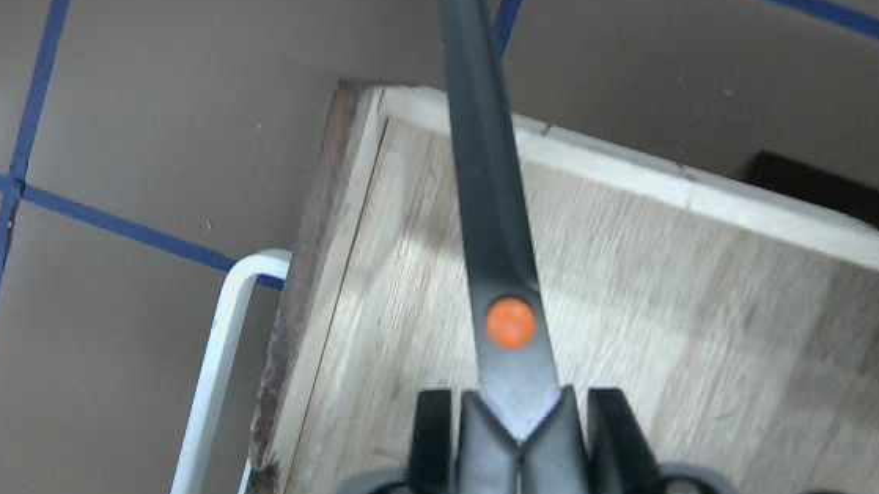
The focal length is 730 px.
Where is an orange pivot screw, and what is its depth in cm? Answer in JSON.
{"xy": [510, 315], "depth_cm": 14.3}
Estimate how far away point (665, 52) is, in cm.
39.3
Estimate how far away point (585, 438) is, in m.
0.148
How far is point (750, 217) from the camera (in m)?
0.231
